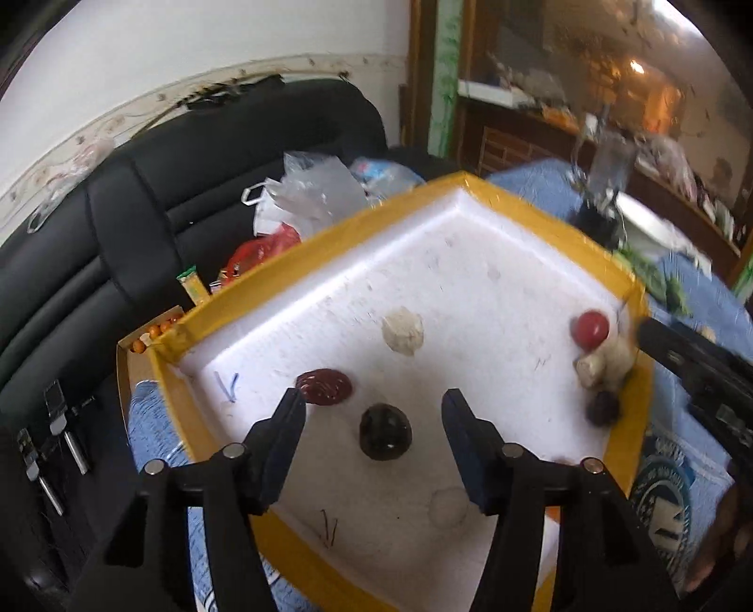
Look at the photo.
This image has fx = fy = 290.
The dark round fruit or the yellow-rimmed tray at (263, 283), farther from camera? yellow-rimmed tray
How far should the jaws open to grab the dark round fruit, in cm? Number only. 2.5
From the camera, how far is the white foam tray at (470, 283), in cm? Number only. 21.8
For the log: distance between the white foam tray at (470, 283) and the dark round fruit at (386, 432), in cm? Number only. 14.2
